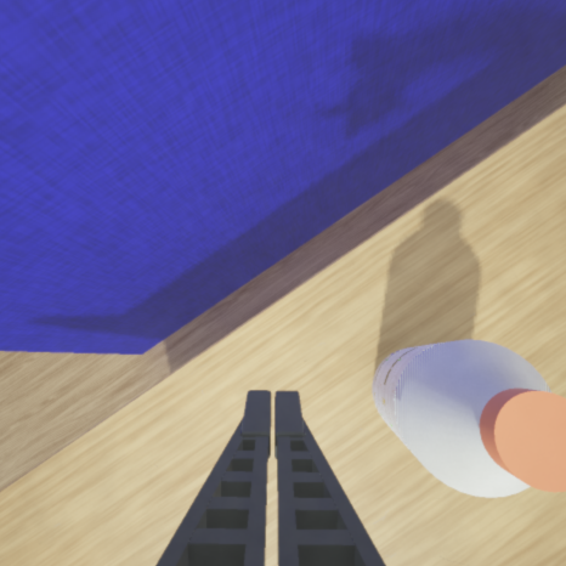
Q: Ranking the bottle seen at (508, 423) and the spot at (316, 28) by distance from the camera, which comes out farther?
A: spot at (316, 28)
Q: Ranking the spot at (321, 185) and the spot at (250, 372) by distance from the camera, which comes out farther?
A: spot at (321, 185)
Q: Ranking the spot at (239, 10) and the spot at (160, 374) by distance from the camera, which comes out farther?
A: spot at (160, 374)
Q: Ranking the spot at (513, 79) and the spot at (86, 366) by distance from the camera, which comes out farther?
A: spot at (86, 366)
